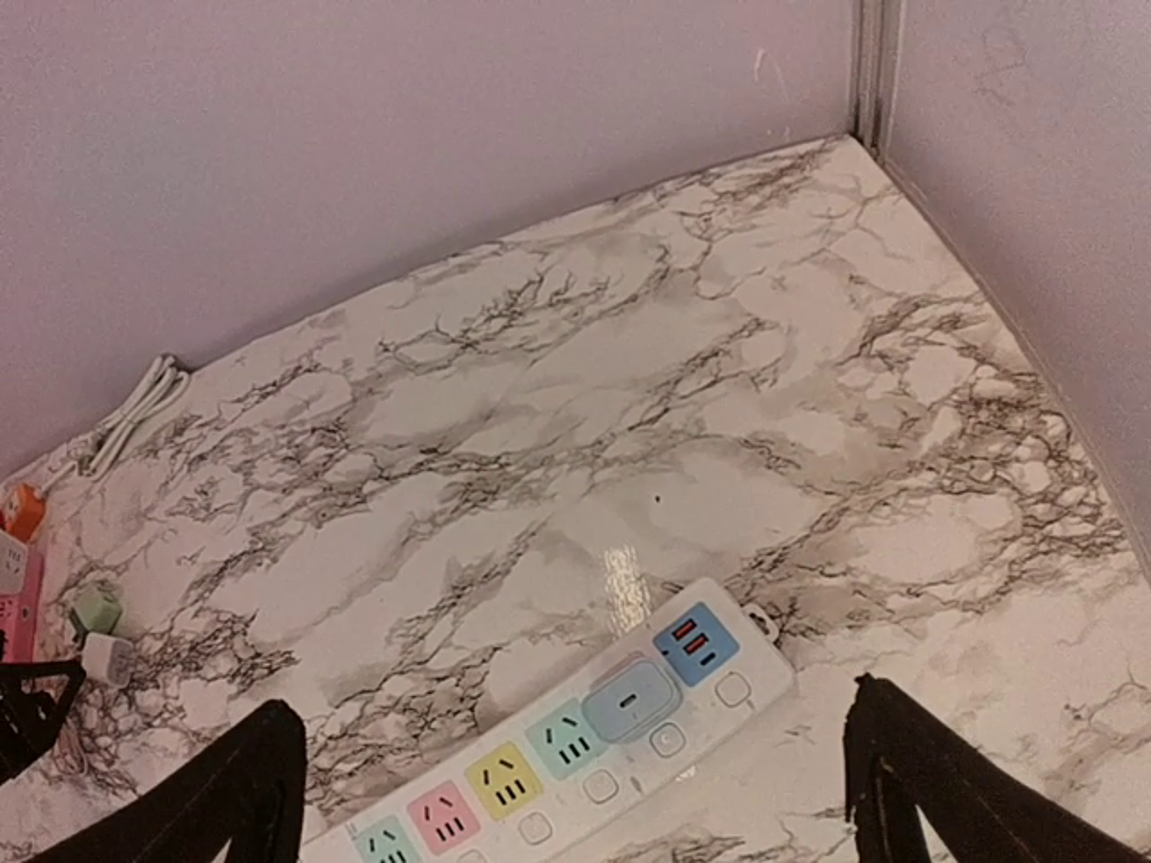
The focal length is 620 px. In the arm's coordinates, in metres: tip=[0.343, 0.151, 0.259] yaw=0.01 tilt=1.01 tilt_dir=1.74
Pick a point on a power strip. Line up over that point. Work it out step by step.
Power strip: pixel (562, 768)
Where the gripper would land: (674, 748)
Offset right in the image ≈ -0.058 m
Offset up in the image ≈ -0.008 m
Image right, in the arm's axes = (cos(yaw), sin(yaw)) = (cos(0.01), sin(0.01)) = (1.000, 0.010)
Image up, in the arm's axes = (-sin(yaw), cos(yaw)) = (-0.010, 1.000)
Move = offset right × image right + offset up × image up = -0.058 × (1.000, 0.010) + (-0.008) × (-0.010, 1.000) = (-0.058, -0.009) m
Goal = tip + move = (0.343, 0.151) + (-0.058, -0.009) = (0.285, 0.142) m
Length of the move = √((-0.058)² + (-0.009)²) = 0.059 m
Lined up before moving (within 0.02 m)? 0.059 ≥ 0.02, so no
